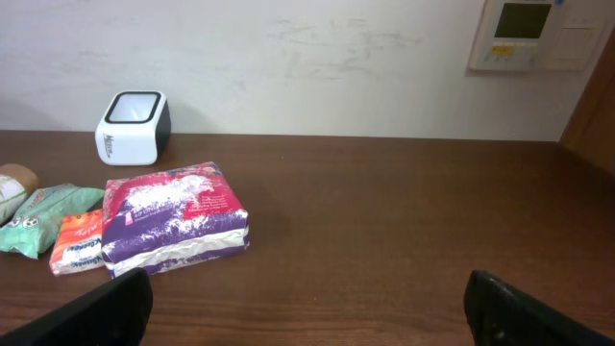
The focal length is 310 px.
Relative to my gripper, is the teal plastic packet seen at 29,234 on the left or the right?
left

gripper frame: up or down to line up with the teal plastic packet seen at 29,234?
down

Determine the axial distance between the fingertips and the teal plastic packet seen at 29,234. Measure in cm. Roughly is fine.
17

